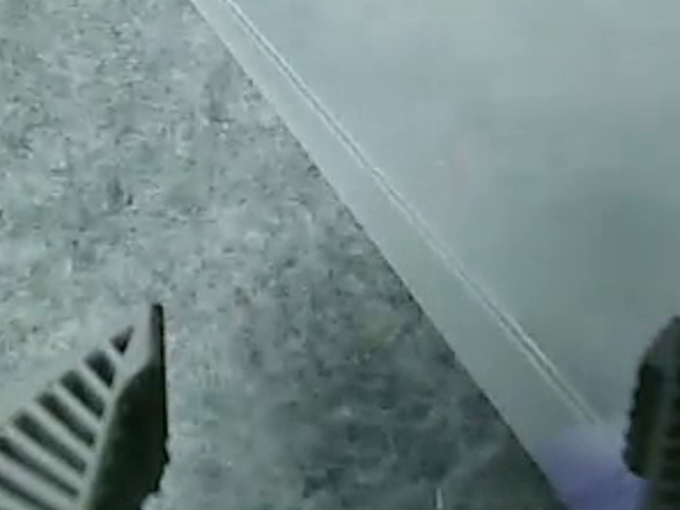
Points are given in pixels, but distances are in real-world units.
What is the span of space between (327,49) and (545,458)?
8.9cm

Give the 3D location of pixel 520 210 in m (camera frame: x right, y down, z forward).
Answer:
(0.034, -0.009, 0.203)

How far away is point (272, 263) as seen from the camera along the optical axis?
0.198 m

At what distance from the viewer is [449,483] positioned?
7.38 inches

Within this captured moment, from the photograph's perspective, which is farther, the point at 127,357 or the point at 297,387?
the point at 297,387

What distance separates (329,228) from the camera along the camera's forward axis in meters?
0.200

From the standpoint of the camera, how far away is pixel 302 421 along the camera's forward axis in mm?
189

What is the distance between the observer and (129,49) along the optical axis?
0.689 feet

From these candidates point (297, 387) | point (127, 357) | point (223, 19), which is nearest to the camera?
point (127, 357)

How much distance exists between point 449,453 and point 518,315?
0.029 m

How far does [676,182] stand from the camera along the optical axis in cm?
20.6

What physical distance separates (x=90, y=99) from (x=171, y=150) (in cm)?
2.0

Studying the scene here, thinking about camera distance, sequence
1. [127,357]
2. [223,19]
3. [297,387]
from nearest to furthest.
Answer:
[127,357] < [297,387] < [223,19]

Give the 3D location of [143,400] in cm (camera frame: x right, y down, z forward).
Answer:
(-2.2, 1.6, 11.4)

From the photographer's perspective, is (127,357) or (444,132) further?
(444,132)

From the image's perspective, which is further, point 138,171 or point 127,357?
point 138,171

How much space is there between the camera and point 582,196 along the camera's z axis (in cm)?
20.4

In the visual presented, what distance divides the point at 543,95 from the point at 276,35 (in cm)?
5.5

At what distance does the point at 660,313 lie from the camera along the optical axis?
0.198 meters

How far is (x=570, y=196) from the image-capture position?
204 millimetres

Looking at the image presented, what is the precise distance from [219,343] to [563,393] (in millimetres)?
63

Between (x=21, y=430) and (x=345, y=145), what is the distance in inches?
4.57

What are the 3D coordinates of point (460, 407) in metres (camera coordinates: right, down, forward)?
(0.021, 0.027, 0.191)
